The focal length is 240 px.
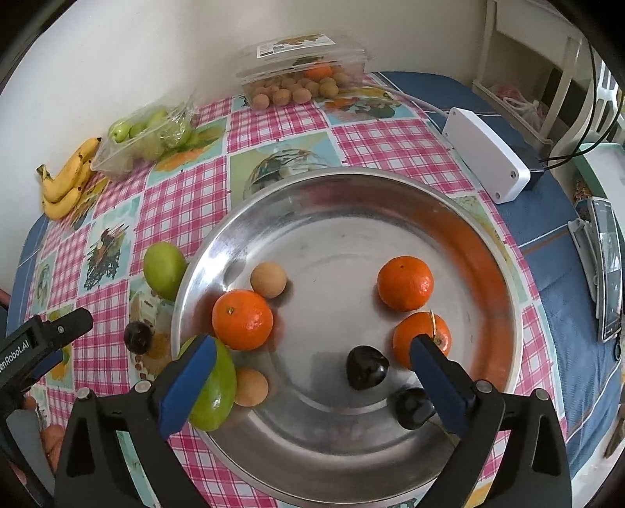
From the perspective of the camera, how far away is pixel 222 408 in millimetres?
104

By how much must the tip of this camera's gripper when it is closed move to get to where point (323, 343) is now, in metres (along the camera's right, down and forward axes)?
(0.007, 0.014, 0.028)

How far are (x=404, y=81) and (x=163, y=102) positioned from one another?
1.426ft

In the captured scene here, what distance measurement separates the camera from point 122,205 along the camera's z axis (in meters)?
0.244

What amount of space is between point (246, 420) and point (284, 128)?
0.294m

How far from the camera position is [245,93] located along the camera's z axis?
25.1cm

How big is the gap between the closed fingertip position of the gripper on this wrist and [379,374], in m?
0.046

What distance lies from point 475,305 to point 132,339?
267 mm

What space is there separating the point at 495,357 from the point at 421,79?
46.0cm

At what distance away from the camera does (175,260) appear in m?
0.165

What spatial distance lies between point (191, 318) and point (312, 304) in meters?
0.086

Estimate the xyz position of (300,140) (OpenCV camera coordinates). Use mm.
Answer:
(-11, -142, 239)

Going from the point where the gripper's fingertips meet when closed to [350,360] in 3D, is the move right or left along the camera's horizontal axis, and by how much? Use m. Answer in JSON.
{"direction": "right", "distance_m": 0.022}

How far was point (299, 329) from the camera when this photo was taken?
16.2 cm

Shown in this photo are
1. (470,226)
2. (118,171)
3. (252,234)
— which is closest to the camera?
(470,226)

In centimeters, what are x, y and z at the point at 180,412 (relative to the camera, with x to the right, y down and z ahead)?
(-4.7, 5.2, 6.6)

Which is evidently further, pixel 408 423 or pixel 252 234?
pixel 252 234

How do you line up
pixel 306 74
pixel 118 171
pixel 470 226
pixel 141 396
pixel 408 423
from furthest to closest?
pixel 118 171
pixel 306 74
pixel 470 226
pixel 408 423
pixel 141 396

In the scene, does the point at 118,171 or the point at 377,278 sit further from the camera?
the point at 118,171

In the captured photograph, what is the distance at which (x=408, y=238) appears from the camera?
0.575 feet

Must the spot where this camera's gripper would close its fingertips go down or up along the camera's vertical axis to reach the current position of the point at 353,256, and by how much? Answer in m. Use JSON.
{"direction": "up", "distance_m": 0.045}

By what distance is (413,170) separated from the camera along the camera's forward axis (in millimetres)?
209

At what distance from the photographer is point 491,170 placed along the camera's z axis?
175 millimetres

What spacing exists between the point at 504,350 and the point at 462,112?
0.237m

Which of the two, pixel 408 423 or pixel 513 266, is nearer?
pixel 408 423

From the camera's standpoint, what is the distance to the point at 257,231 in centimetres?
17.9

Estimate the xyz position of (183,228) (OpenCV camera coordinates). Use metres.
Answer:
(-0.127, -0.040, 0.212)
